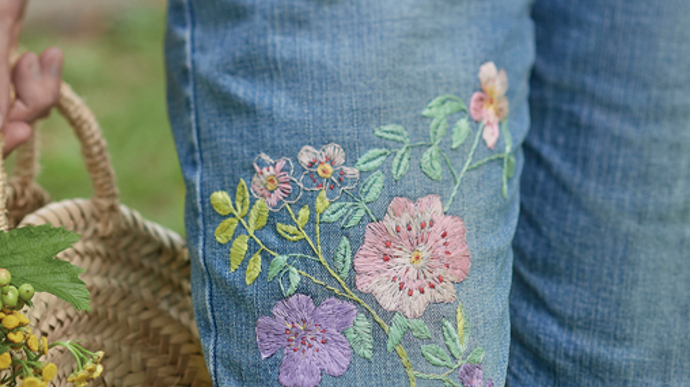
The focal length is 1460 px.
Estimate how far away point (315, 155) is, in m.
0.809
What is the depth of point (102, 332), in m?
0.895
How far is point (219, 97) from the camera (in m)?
0.839
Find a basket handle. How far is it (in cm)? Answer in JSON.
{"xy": [31, 160], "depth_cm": 97.2}
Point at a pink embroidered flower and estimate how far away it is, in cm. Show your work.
Position in the image: (413, 255)
Opposite edges: (379, 302), (444, 213)
Apparent size = √((444 - 379)² + (302 - 213)²) = 110 px
Physical size ≈ 6.0 cm
Depth = focal length × physical size / apparent size = 1460 × 6.0 / 110 = 79.6 cm
